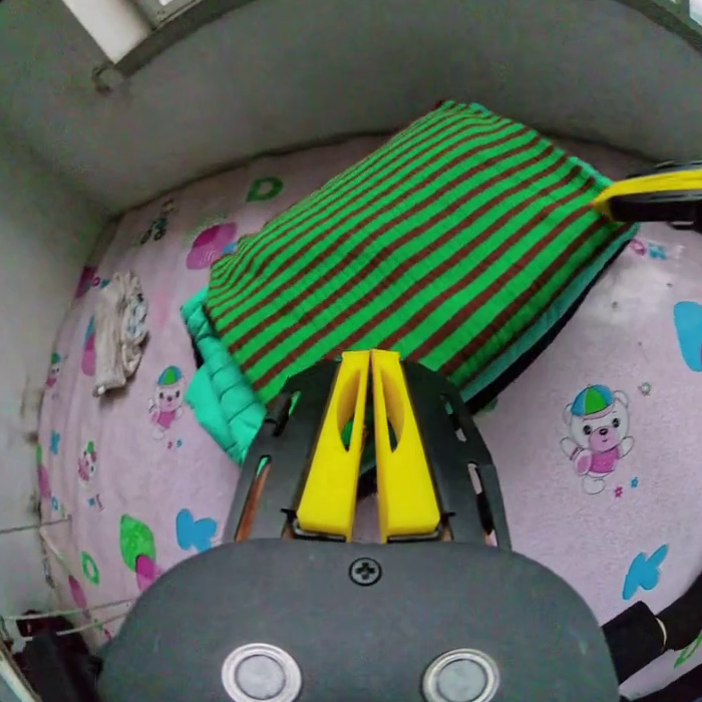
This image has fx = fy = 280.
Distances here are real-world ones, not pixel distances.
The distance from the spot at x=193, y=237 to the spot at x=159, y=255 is 9.9 cm.
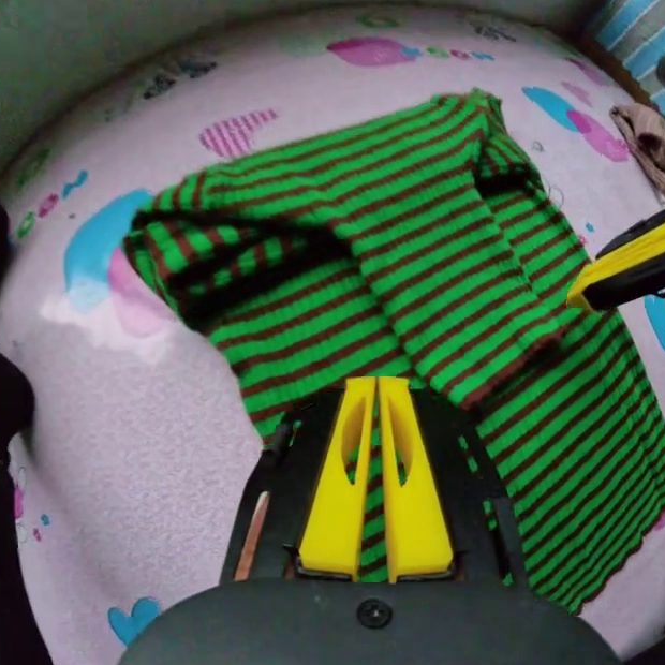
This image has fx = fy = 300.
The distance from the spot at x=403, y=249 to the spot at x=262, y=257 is 9.0 cm.
